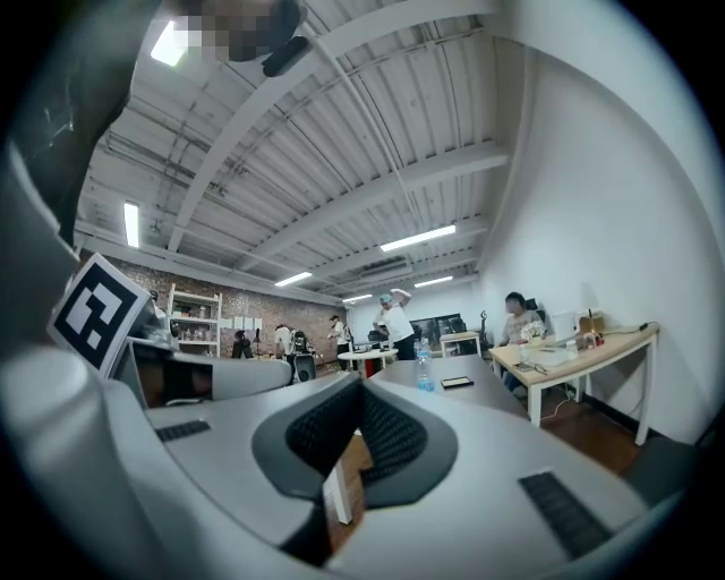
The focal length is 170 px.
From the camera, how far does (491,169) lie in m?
1.924

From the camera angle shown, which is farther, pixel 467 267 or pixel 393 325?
pixel 467 267

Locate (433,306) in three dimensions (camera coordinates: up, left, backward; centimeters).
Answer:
(-59.5, -234.5, -553.9)

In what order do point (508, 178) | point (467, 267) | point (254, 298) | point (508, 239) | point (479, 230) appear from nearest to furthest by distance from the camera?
1. point (508, 178)
2. point (508, 239)
3. point (479, 230)
4. point (254, 298)
5. point (467, 267)

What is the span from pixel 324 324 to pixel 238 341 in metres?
4.100

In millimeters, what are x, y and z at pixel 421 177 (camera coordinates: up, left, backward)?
(1355, -700, -1797)

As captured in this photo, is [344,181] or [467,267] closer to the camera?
[344,181]

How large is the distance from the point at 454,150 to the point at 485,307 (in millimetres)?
4788

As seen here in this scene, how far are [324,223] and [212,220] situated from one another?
6.745ft

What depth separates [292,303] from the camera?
5509mm

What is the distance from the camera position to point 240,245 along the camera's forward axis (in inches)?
124.28

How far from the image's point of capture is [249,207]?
7.447ft

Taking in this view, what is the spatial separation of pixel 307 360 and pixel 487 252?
461.6cm

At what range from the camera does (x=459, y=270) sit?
17.174 feet

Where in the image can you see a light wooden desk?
[587,359]

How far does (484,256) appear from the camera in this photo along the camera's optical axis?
4013 millimetres

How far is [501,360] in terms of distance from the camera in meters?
0.980

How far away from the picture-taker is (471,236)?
12.997 ft
